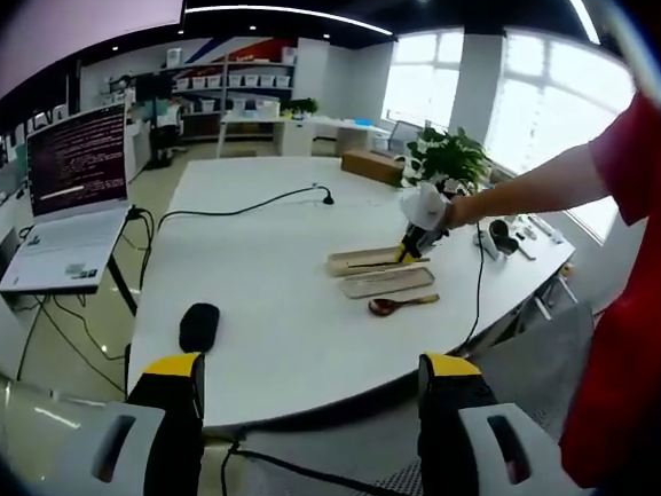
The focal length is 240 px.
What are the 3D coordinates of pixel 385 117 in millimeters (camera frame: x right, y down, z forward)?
(1092, -2547, 4184)

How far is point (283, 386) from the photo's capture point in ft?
1.01

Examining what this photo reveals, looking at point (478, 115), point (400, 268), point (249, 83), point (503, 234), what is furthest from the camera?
point (249, 83)

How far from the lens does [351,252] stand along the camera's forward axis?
1.847 feet

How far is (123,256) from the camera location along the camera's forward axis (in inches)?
62.37

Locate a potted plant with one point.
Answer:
[450,158]

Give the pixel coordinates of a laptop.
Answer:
(72, 198)

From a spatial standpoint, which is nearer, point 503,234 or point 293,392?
point 293,392

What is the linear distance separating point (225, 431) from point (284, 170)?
1018mm

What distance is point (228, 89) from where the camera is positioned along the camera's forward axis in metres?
4.38

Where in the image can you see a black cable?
(238, 211)

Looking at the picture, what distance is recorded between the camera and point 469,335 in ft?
1.41

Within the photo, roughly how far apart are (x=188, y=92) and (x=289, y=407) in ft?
20.64

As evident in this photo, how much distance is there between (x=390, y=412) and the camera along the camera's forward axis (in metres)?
0.31

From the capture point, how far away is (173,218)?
613mm

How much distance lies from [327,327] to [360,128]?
3.41 meters

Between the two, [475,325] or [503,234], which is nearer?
[475,325]

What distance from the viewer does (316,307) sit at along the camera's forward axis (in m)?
0.45

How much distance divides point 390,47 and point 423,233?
17.055ft

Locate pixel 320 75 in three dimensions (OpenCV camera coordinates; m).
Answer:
(-0.216, -4.147, 4.760)
